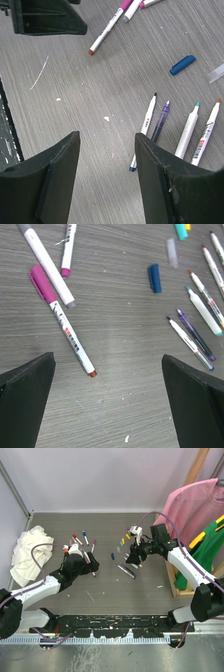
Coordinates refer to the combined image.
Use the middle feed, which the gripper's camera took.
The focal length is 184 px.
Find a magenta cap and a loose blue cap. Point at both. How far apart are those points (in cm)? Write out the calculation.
Magenta cap: pixel (41, 283), depth ≈ 19.6 cm
Loose blue cap: pixel (154, 277), depth ≈ 26.5 cm
Gap across the image ≈ 14.1 cm
Depth gap = 26.5 − 19.6 = 6.9 cm
Total distance = √(gap across the image² + depth gap²) = √(14.1² + 6.9²) = 15.7 cm
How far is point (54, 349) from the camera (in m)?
0.210
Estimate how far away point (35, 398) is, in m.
0.109
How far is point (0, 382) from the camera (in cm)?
8.5
